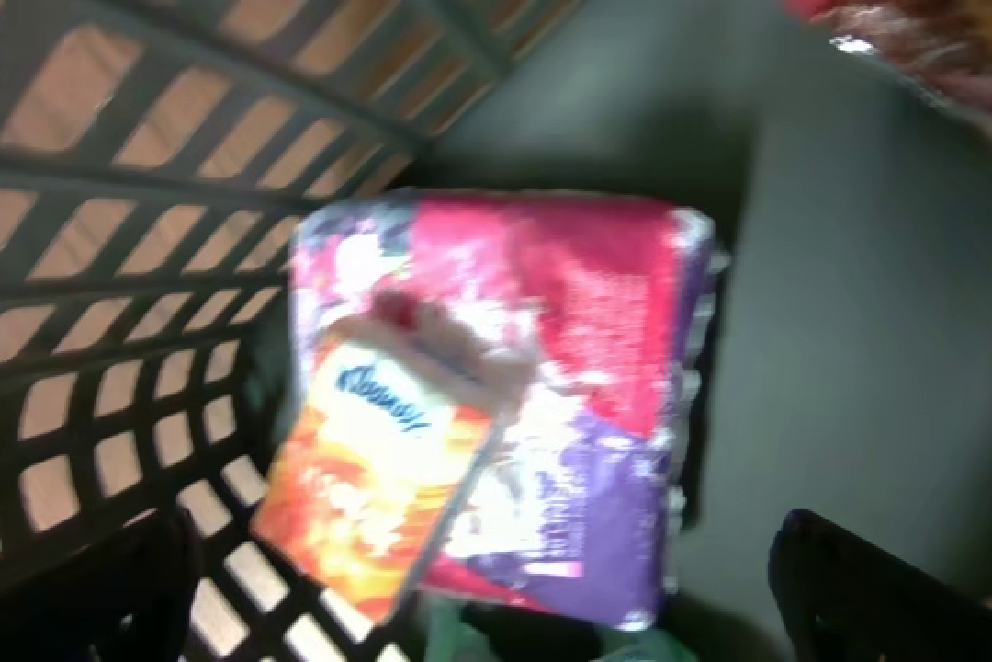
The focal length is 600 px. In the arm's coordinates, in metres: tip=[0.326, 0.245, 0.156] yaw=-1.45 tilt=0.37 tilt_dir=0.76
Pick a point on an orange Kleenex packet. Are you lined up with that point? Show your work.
Orange Kleenex packet: pixel (377, 467)
Spot straight below the gripper: (541, 405)
Offset right in the image ≈ -0.041 m
Offset up in the image ≈ -0.014 m
Image right, in the arm's axes = (cos(yaw), sin(yaw)) = (cos(-1.45), sin(-1.45)) = (0.121, -0.993)
Image up, in the arm's axes = (-sin(yaw), cos(yaw)) = (0.993, 0.121)
Move = offset right · image right + offset up · image up = -0.041 · (0.121, -0.993) + (-0.014) · (0.993, 0.121) = (-0.019, 0.039) m
Goal = tip + move = (0.326, 0.245) + (-0.019, 0.039) = (0.307, 0.284) m
Distance to move = √((-0.019)² + 0.039²) = 0.043 m
Lined up (within 0.02 m)? 0.043 ≥ 0.02, so no
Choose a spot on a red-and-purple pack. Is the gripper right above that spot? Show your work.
Red-and-purple pack: pixel (586, 350)
Spot straight below the gripper: (541, 405)
Offset right in the image ≈ 0.013 m
Offset up in the image ≈ 0.017 m
Image right, in the arm's axes = (cos(yaw), sin(yaw)) = (cos(-1.45), sin(-1.45)) = (0.121, -0.993)
Image up, in the arm's axes = (-sin(yaw), cos(yaw)) = (0.993, 0.121)
Move = offset right · image right + offset up · image up = 0.013 · (0.121, -0.993) + 0.017 · (0.993, 0.121) = (0.018, -0.011) m
Goal = tip + move = (0.326, 0.245) + (0.018, -0.011) = (0.344, 0.234) m
Distance to move = √(0.018² + (-0.011)²) = 0.021 m
Lined up (within 0.02 m)? 0.021 ≥ 0.02, so no
